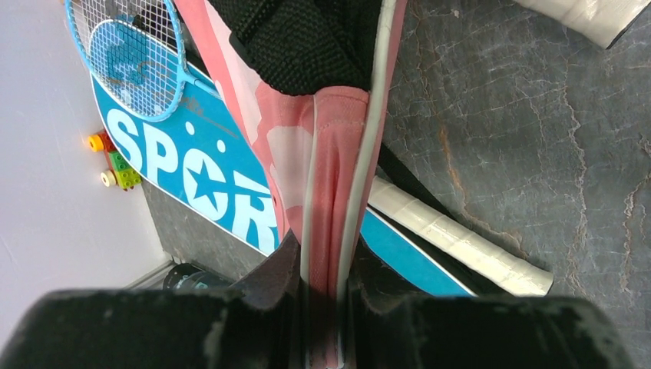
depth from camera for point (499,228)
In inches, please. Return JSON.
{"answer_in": 10.4}

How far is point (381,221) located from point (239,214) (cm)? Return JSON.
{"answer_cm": 21.3}

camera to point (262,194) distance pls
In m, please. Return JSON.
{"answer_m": 0.396}

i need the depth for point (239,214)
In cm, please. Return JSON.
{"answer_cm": 43.8}

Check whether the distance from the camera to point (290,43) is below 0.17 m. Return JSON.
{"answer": true}

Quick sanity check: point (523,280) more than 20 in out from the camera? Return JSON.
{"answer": false}

